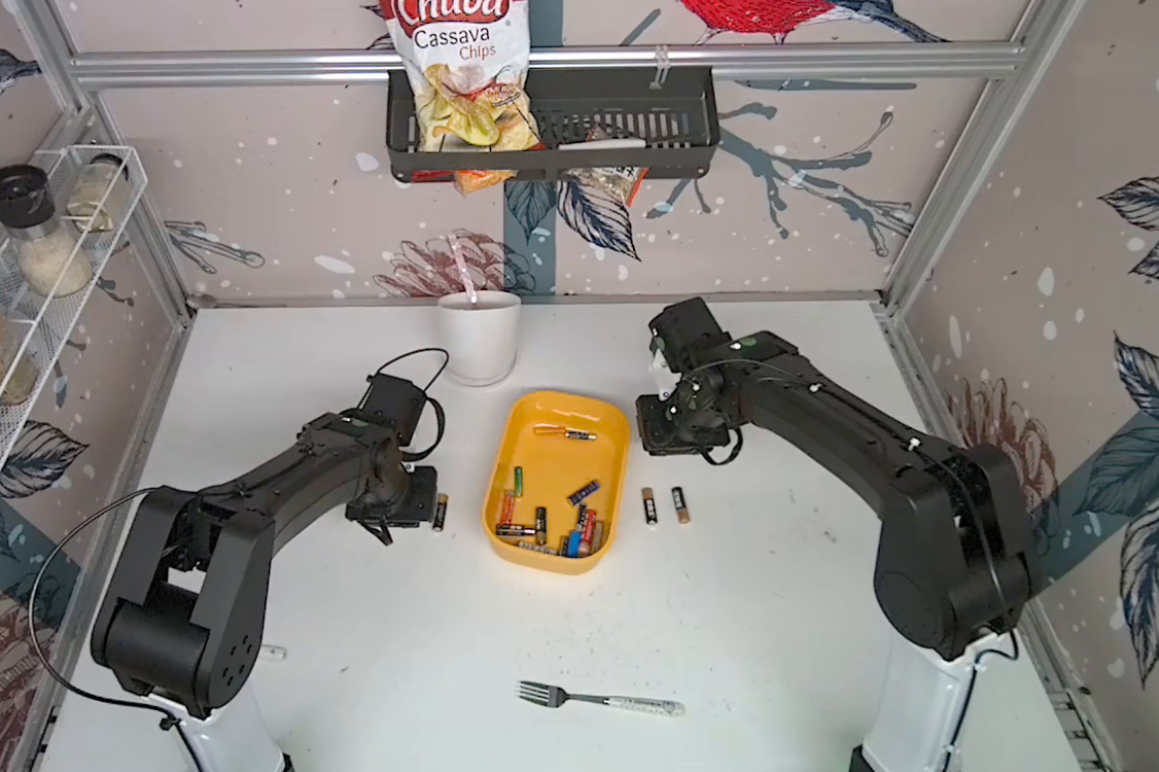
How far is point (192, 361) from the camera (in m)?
1.179
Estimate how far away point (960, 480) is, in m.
0.542
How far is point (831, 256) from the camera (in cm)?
124.9
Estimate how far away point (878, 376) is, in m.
1.135
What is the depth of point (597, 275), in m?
1.255
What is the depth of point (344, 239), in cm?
121.0
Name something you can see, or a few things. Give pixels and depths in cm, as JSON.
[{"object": "pink straw", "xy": [457, 251], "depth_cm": 109.4}, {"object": "red cassava chips bag", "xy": [464, 61], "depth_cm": 86.0}, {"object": "white cup", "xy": [477, 332], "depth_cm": 104.1}]
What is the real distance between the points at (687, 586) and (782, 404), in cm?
37.6
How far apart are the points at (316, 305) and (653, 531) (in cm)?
66.5
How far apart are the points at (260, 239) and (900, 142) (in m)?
0.986
